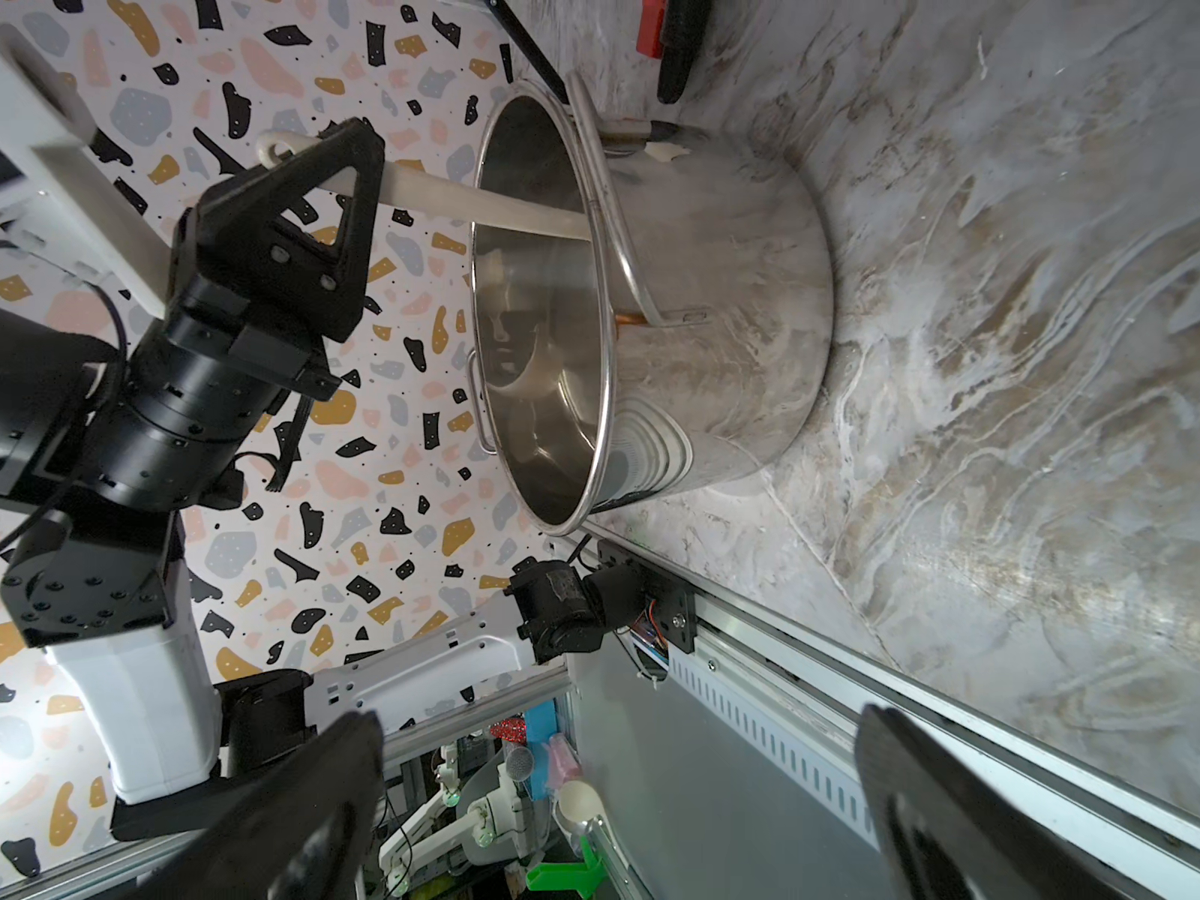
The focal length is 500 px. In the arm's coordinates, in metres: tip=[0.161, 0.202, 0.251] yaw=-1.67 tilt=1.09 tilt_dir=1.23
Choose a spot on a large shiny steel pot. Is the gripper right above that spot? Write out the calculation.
Large shiny steel pot: pixel (652, 335)
Spot straight below the gripper: (1150, 509)
Offset right in the picture ≈ -0.147 m
Offset up in the picture ≈ 0.061 m
Picture right, in the arm's axes = (cos(yaw), sin(yaw)) = (cos(-1.67), sin(-1.67)) = (-0.099, -0.995)
Picture up, in the arm's axes = (-sin(yaw), cos(yaw)) = (0.995, -0.099)
Move = offset right × picture right + offset up × picture up = -0.147 × (-0.099, -0.995) + 0.061 × (0.995, -0.099) = (0.075, 0.140) m
Target = tip + move = (0.161, 0.202) + (0.075, 0.140) = (0.236, 0.342) m
Distance to move = √(0.075² + 0.140²) = 0.159 m
Lined up (within 0.02 m)? 0.159 ≥ 0.02, so no
